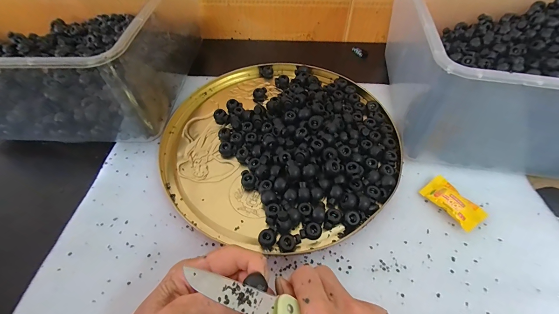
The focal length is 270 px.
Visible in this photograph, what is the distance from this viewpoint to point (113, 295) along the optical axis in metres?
0.253

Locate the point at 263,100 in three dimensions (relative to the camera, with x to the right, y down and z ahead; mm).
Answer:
(-24, -85, 407)

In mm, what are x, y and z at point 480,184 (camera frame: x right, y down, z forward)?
(233, 32, 315)

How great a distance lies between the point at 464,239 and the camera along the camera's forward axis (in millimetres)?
278

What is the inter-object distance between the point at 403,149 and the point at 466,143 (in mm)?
85

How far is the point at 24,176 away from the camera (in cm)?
35.5

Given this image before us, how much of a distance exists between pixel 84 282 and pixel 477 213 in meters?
0.397

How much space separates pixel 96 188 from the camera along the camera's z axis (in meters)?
0.320

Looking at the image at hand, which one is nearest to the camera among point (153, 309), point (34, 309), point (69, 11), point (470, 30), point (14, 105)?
point (153, 309)

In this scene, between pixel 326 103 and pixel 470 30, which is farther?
pixel 470 30

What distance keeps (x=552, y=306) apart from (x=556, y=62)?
0.999 feet

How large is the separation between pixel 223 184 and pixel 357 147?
0.548 ft

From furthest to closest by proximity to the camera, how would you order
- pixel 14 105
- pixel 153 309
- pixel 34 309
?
pixel 14 105
pixel 34 309
pixel 153 309

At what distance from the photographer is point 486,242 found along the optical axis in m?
0.274

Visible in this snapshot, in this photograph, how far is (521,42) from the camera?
0.381 meters

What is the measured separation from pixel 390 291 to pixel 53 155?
43.6cm

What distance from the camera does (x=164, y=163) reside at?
1.105 ft

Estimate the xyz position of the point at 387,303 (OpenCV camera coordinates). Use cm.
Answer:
(9.8, 13.3, 24.7)

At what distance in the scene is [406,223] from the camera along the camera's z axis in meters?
0.291

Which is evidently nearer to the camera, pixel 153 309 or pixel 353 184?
pixel 153 309

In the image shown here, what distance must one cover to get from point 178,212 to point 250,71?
9.89 inches

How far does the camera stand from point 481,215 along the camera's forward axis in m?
0.285

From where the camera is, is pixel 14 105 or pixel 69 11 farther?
pixel 69 11
